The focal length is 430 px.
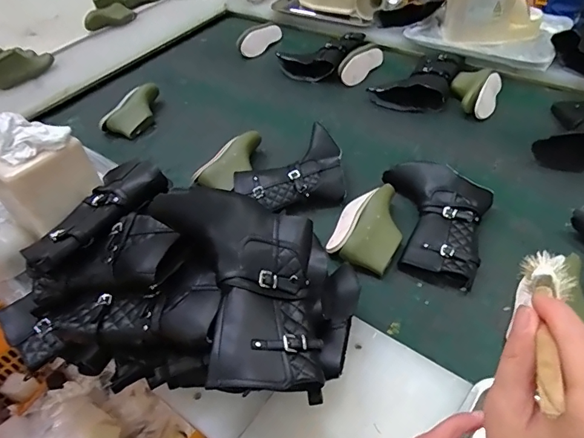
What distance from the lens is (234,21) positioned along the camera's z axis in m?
1.47

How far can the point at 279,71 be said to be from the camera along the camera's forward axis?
1287mm

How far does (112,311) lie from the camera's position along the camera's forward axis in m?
0.54

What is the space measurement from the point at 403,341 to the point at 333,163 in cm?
39.4

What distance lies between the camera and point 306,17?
1459mm

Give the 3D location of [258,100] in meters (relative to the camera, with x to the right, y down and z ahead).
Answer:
(-0.094, -0.328, 1.184)

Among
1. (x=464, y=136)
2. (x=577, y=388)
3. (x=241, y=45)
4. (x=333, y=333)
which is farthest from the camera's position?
(x=241, y=45)

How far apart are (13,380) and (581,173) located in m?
1.34

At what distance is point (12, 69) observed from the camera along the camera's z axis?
47.75 inches

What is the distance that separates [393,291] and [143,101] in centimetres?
82.6

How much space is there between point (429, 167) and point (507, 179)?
17.0 centimetres

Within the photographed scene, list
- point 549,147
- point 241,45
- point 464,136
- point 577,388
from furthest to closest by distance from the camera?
point 241,45 → point 464,136 → point 549,147 → point 577,388

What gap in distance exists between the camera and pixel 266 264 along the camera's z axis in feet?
1.71

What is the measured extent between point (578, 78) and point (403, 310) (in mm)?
773

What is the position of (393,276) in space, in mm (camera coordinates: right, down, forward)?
(175, 99, 736)

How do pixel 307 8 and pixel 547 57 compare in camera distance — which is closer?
pixel 547 57

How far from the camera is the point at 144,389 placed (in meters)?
0.94

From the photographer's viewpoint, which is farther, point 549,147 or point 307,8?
point 307,8

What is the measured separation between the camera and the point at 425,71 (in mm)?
1093

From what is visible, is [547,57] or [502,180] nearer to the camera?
[502,180]

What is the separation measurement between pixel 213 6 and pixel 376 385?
1553 millimetres

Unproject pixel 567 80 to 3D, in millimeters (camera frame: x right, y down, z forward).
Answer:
(664, -334, 1031)

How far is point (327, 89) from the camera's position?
1.19m
